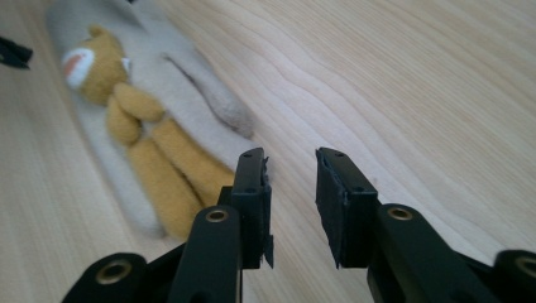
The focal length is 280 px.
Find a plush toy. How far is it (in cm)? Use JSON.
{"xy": [166, 121], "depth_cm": 15.9}
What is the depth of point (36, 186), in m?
0.181
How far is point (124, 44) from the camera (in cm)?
17.4
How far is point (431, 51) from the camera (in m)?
0.206
